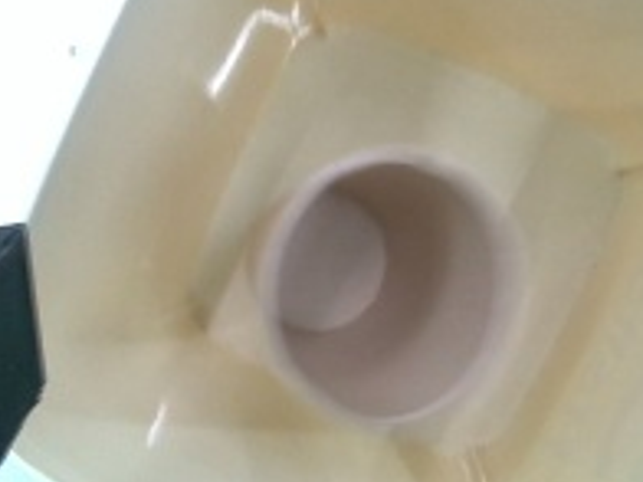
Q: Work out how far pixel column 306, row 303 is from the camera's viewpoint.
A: 29.2 centimeters
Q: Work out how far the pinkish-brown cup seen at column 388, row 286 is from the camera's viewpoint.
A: 29.1 centimeters
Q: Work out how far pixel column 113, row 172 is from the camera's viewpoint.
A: 17.9 centimeters
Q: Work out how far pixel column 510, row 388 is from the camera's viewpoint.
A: 28.5 centimeters
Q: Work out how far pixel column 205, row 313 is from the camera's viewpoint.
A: 29.2 centimeters
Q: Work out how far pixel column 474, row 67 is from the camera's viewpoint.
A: 27.5 centimeters
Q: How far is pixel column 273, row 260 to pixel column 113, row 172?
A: 11.0 centimeters
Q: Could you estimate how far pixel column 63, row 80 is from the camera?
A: 30.8 centimeters
